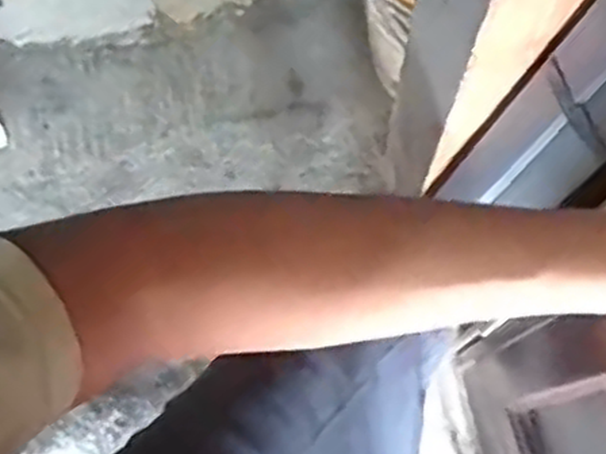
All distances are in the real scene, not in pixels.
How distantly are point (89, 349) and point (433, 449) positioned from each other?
0.89 metres

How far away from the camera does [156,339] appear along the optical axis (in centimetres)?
38.7

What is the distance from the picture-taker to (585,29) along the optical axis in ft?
2.07

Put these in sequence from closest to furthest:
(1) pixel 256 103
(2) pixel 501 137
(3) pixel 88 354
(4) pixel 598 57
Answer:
(3) pixel 88 354 < (4) pixel 598 57 < (2) pixel 501 137 < (1) pixel 256 103

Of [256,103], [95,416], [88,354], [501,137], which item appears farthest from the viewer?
[256,103]

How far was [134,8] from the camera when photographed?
132.1cm

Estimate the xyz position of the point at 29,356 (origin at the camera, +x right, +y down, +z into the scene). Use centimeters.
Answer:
(-10.5, 5.0, 34.1)

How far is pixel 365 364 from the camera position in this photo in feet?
2.20

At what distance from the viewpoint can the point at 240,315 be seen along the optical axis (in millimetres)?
393

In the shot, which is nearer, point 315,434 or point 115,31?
point 315,434

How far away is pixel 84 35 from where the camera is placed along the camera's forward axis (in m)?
1.31

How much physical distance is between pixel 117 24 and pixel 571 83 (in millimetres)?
842

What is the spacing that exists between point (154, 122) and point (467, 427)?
0.62m

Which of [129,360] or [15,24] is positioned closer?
[129,360]

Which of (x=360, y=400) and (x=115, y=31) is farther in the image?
(x=115, y=31)

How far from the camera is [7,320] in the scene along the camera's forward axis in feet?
1.09

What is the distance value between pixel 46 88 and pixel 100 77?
3.10 inches

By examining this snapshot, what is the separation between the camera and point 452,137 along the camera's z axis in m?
0.83

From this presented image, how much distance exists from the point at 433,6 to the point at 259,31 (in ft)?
1.89

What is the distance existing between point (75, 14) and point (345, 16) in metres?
0.41

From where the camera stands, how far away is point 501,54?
0.69 metres

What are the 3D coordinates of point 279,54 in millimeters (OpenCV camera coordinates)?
(-36, -263, 1324)

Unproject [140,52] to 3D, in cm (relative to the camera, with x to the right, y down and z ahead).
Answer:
(-24.3, -26.2, 130.4)
